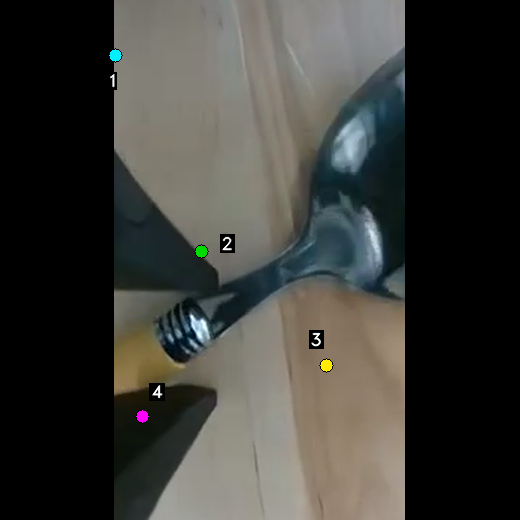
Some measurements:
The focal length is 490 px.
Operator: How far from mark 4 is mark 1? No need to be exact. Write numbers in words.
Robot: nine centimetres
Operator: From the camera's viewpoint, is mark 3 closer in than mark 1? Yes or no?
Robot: yes
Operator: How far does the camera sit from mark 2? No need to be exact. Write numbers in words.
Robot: eleven centimetres
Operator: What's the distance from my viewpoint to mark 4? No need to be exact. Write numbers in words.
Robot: eight centimetres
